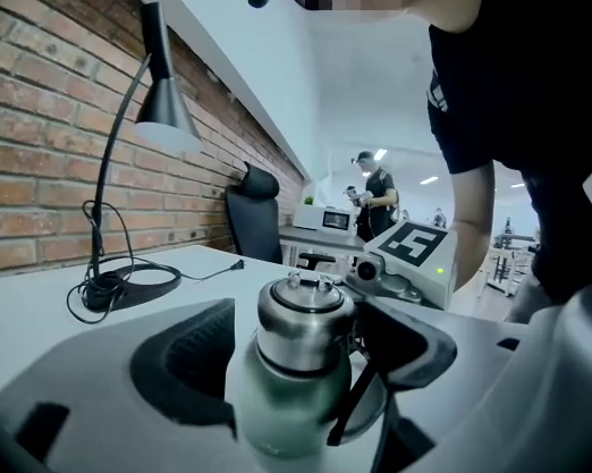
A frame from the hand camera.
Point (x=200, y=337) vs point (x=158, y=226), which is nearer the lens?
That's point (x=200, y=337).

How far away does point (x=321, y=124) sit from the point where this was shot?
Roughly 256 centimetres from the viewpoint.

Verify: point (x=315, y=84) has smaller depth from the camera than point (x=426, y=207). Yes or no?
Yes

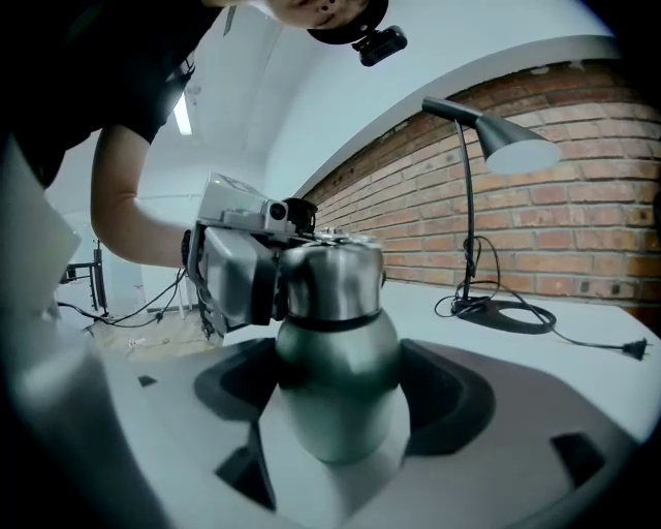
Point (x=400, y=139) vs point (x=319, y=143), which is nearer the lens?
That's point (x=400, y=139).

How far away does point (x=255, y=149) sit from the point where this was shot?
Roughly 280 centimetres from the viewpoint.

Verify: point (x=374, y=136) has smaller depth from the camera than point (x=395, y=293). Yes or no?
No

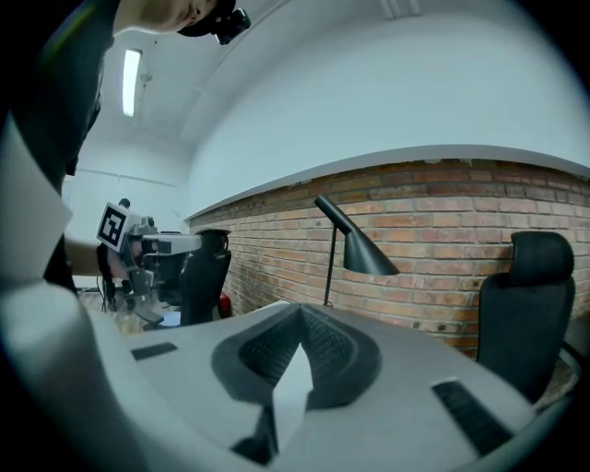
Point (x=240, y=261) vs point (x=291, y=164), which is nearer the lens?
That's point (x=291, y=164).

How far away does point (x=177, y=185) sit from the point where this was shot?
Roughly 234 centimetres from the viewpoint.

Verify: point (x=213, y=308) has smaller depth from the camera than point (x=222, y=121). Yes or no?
Yes

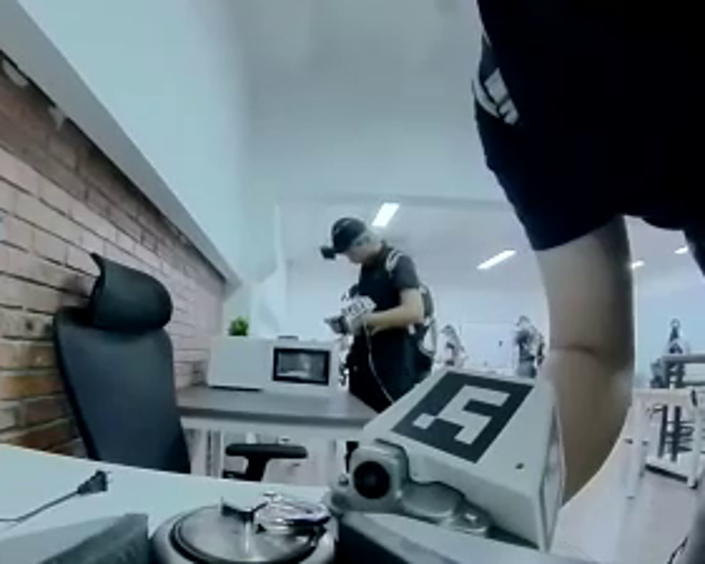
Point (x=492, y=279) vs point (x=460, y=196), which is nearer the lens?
That's point (x=460, y=196).

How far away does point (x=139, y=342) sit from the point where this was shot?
Roughly 88 centimetres from the viewpoint.

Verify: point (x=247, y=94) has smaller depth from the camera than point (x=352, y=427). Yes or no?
No

